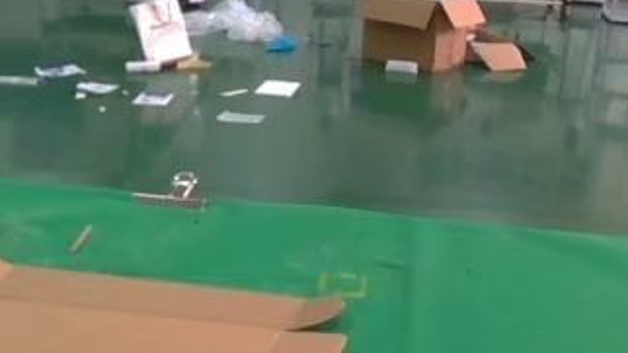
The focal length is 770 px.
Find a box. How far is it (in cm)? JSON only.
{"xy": [422, 32], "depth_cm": 404.4}
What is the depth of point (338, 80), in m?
3.851
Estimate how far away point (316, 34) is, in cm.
462.2
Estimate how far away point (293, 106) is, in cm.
348.3
